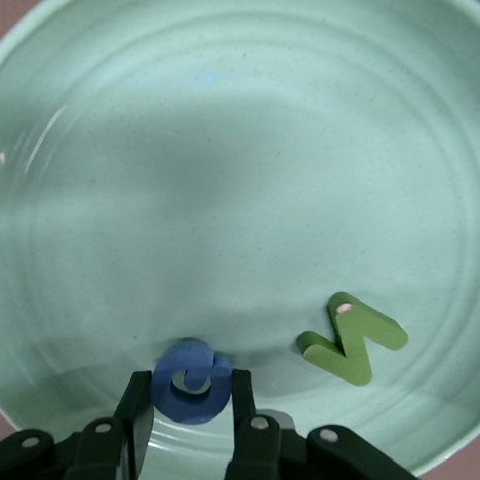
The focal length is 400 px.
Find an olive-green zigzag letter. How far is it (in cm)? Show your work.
Location: (353, 338)
Edges: (327, 371), (376, 310)
Size in pixels = √((376 - 327)² + (371 - 310)²) = 78 px
True size ≈ 3.0 cm
Depth = focal length × true size / size in pixels = 400 × 3.0 / 78 = 15.4 cm
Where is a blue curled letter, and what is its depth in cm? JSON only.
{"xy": [192, 382], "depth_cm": 14.8}
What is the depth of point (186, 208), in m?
0.138
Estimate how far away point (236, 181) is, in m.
0.134
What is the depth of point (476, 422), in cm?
13.9
